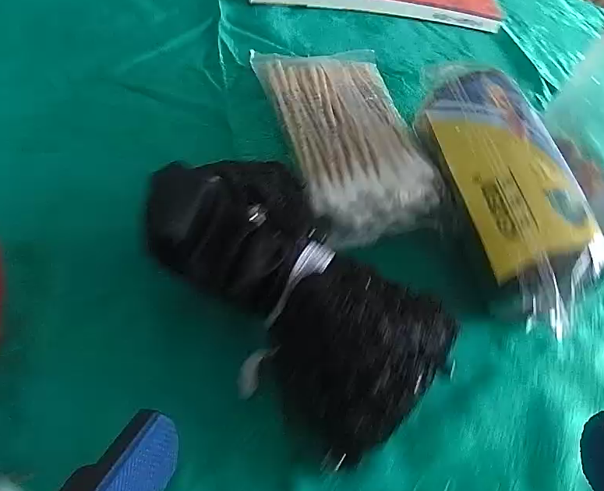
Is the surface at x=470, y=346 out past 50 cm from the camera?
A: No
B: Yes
A: No
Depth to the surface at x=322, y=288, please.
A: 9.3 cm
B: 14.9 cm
B: 14.9 cm
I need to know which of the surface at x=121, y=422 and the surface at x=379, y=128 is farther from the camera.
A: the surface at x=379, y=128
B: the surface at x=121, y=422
A: the surface at x=379, y=128
